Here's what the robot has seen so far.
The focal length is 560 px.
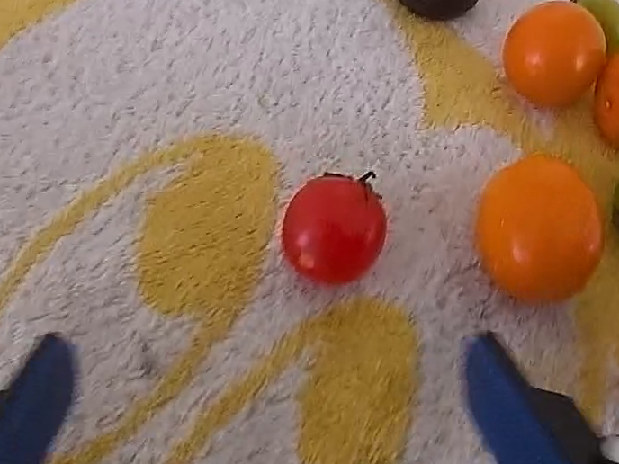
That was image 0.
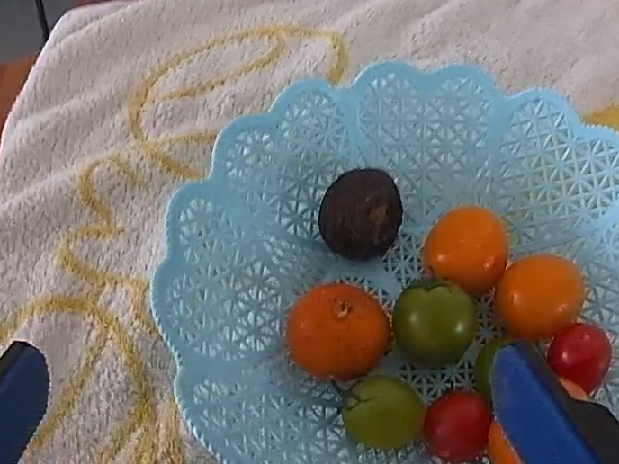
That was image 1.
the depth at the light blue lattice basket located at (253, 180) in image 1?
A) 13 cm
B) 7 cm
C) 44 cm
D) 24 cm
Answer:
D)
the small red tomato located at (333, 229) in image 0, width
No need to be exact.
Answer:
3 cm
